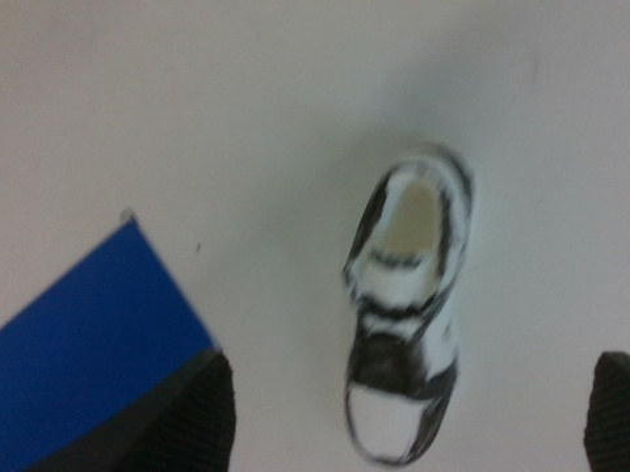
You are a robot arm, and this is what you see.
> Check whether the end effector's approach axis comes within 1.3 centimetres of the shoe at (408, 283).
nope
